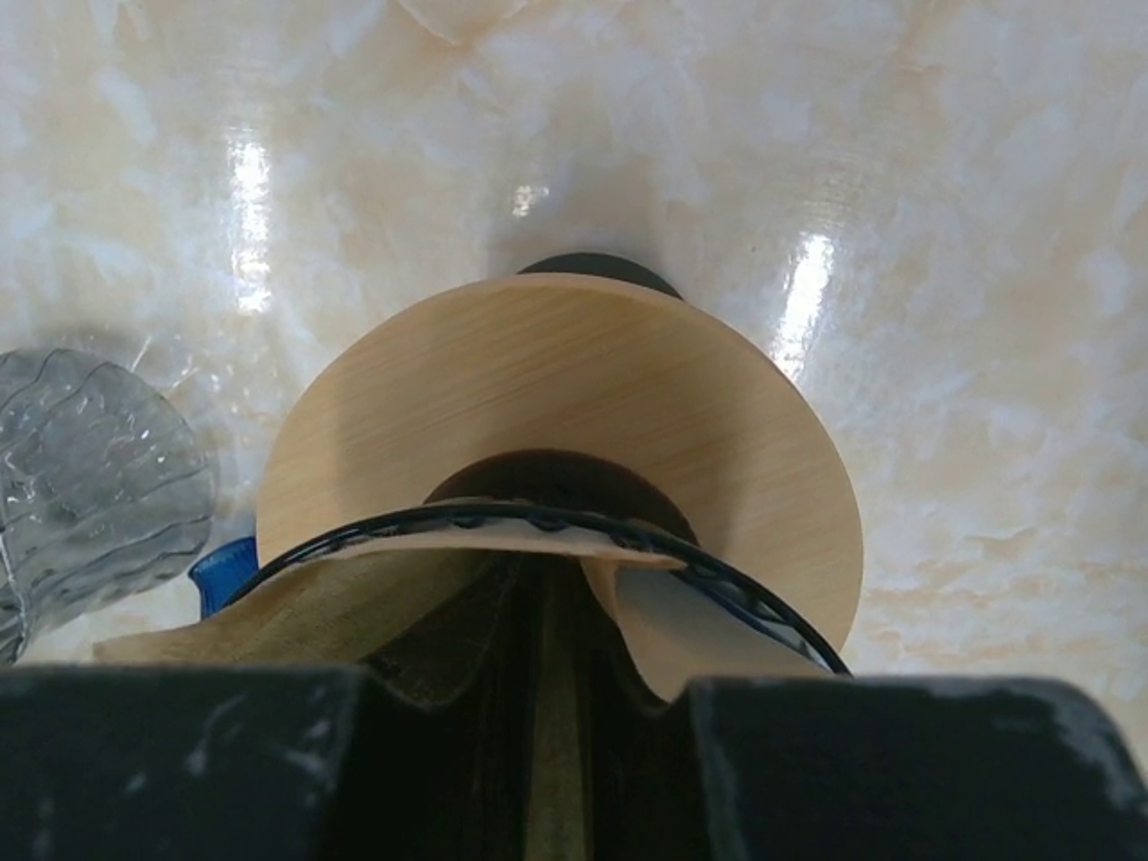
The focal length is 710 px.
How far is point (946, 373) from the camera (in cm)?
26.2
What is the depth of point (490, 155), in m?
0.243
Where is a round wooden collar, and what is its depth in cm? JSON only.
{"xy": [603, 368], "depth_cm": 11.9}
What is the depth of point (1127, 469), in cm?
27.2
